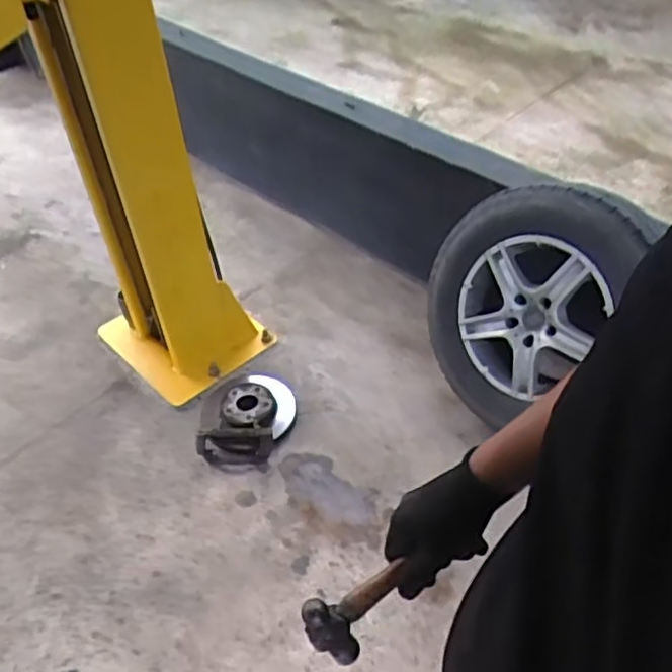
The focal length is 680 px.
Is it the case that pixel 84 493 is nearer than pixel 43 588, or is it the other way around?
pixel 43 588

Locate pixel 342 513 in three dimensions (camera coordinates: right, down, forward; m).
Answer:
(0.016, 0.430, 1.636)

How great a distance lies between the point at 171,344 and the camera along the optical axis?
1.93 meters

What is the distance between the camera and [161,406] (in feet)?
6.24

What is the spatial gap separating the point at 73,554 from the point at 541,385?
1186 mm

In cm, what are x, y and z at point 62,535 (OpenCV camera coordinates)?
(-66.9, 48.8, 165.3)

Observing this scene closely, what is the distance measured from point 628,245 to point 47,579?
150.4 centimetres

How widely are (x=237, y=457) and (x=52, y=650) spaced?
58.8 cm

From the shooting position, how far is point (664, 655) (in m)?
0.24

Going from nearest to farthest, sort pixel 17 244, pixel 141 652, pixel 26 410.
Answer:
pixel 141 652, pixel 26 410, pixel 17 244

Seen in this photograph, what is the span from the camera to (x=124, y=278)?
6.613 feet

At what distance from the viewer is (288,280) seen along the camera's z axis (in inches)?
89.84

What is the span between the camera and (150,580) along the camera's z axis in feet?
5.10

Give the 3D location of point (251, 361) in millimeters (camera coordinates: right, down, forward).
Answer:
(-250, 76, 2001)

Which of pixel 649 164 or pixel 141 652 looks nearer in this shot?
pixel 141 652

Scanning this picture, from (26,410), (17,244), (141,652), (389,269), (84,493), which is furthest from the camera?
(17,244)

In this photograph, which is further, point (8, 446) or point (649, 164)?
point (649, 164)

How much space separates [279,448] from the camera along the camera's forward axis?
176.0 cm

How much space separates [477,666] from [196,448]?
143.1 centimetres

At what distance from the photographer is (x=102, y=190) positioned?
1806 mm

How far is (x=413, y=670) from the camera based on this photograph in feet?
4.55

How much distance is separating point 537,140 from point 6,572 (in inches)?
89.87

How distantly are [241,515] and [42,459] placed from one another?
60.0cm
